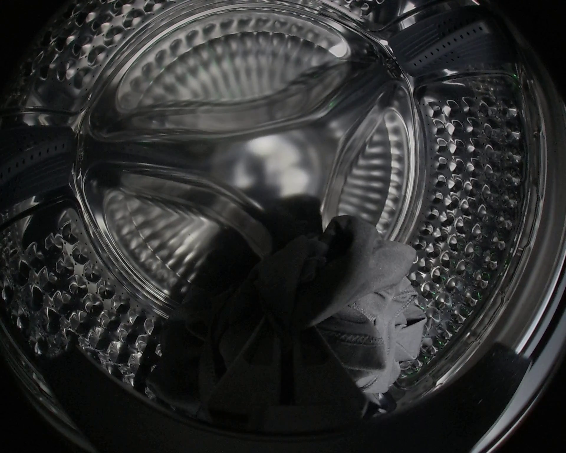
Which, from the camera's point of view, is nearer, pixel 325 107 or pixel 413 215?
pixel 325 107

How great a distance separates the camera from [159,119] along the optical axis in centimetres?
10.4

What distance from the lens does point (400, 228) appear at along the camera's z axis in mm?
218

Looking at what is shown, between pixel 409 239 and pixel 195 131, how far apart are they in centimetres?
32.8

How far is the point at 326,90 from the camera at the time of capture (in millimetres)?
114

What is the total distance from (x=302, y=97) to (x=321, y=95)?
20 millimetres

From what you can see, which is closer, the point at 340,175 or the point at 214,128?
the point at 214,128

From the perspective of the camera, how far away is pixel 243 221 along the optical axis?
5.76 inches

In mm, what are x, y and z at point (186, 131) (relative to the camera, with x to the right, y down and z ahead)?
(-87, -86, 112)

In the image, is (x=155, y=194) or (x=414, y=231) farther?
(x=414, y=231)

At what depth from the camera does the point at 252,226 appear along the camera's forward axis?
0.488 feet

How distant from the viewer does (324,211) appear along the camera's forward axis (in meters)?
0.16

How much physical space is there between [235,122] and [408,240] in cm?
29.6

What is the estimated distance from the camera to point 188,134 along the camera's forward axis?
0.11 metres

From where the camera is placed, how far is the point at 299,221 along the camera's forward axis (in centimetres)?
15.3

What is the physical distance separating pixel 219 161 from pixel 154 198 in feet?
0.27

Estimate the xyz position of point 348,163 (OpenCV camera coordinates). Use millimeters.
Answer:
(71, -68, 150)

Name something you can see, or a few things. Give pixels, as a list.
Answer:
- drum (472, 177)
